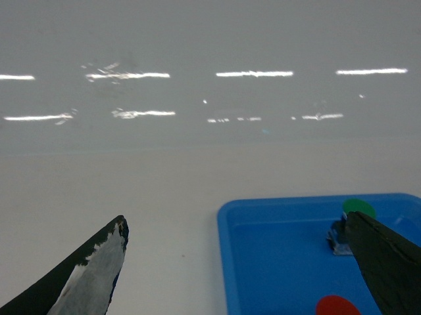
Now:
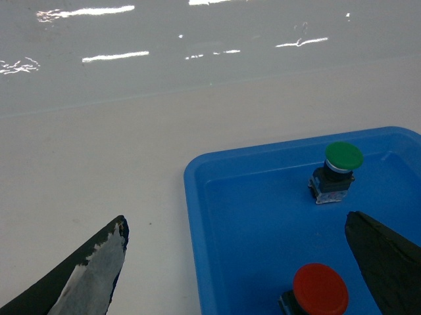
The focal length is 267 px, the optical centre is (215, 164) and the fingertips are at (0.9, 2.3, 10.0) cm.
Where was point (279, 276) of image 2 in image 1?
[300, 312]
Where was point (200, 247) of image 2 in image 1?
[230, 280]
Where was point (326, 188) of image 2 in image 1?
[343, 239]
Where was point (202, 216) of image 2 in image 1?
[233, 252]
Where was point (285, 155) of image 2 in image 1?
[307, 209]
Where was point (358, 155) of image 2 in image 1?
[372, 211]
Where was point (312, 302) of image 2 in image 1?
out of view
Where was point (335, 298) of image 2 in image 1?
out of view
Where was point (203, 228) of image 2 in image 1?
[234, 262]
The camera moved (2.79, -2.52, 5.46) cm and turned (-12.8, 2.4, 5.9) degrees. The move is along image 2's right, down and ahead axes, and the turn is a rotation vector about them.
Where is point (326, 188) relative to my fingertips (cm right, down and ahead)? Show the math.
Match in image 1: (343, 239)
Lens distortion: small
Without the rotation = (343, 239) rotated by (12.8, -2.4, -5.9) degrees = (329, 165)
Disparity in y = 165 - 188 = -23 px
Pixels from centre = 165 - 164 = 1 px
Depth = (focal length * move down - pixels from centre * move ahead) / disparity = (267 * (-2.52) - 1 * 5.46) / (-23) = (-672.84 - 5.46) / (-23) = -678.3 / (-23) = 29.5 cm
Right of the camera = (x - centre x) * depth / focal length = (326 - 215) * 29.5 / 267 = 12.3 cm
Down from the camera = (y - centre y) * depth / focal length = (188 - 164) * 29.5 / 267 = 2.7 cm
From the fingertips = (right, down, depth) - fingertips = (12.3, 2.7, 29.5) - (0.9, 2.3, 10.0) = (11.4, 0.4, 19.5) cm
Would the fingertips close on that exact spot? no
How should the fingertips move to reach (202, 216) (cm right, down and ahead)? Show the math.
Match in image 1: (233, 252)
Lens distortion: small
Without the rotation = (233, 252) rotated by (12.8, -2.4, -5.9) degrees = (227, 188)
Disparity in y = 188 - 216 = -28 px
Pixels from centre = 188 - 164 = 24 px
Depth = (focal length * move down - pixels from centre * move ahead) / disparity = (267 * (-2.52) - 24 * 5.46) / (-28) = (-672.84 - 131.04) / (-28) = -803.88 / (-28) = 28.7 cm
Right of the camera = (x - centre x) * depth / focal length = (202 - 215) * 28.7 / 267 = -1.4 cm
Down from the camera = (y - centre y) * depth / focal length = (216 - 164) * 28.7 / 267 = 5.6 cm
From the fingertips = (right, down, depth) - fingertips = (-1.4, 5.6, 28.7) - (0.9, 2.3, 10.0) = (-2.3, 3.3, 18.7) cm
Would the fingertips close on that exact spot? no
